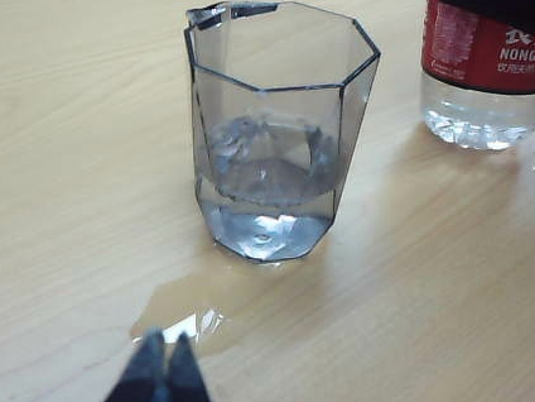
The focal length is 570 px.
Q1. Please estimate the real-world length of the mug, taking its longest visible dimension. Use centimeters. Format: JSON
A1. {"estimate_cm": 12.1}

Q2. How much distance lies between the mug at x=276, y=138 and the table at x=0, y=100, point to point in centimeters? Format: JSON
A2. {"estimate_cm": 23.6}

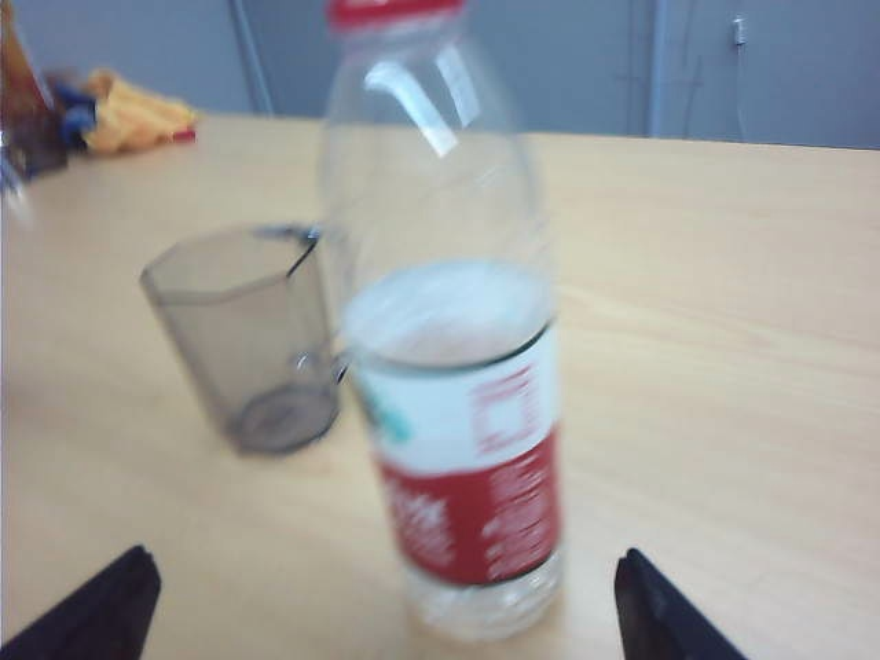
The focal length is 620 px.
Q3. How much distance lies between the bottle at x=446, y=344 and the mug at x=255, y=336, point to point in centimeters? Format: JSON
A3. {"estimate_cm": 14.9}

